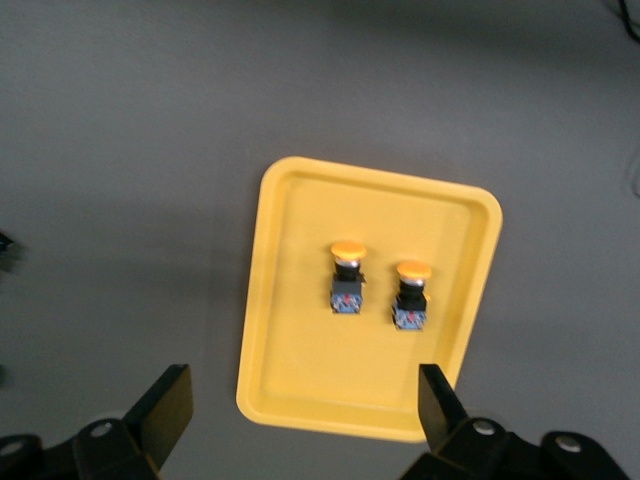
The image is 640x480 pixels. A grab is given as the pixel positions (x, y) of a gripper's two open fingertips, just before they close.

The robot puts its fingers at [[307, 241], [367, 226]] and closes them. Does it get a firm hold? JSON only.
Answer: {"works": false, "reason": "slips"}

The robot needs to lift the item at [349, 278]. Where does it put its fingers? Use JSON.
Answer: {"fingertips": [[324, 275], [372, 274]]}

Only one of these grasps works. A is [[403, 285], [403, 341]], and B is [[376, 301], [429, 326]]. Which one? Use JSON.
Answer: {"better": "B", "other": "finger_hits_object"}

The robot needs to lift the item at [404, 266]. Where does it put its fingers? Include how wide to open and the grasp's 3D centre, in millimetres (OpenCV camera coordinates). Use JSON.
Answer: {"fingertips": [[386, 291], [430, 293]], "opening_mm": 54, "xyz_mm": [104, 62, 467]}

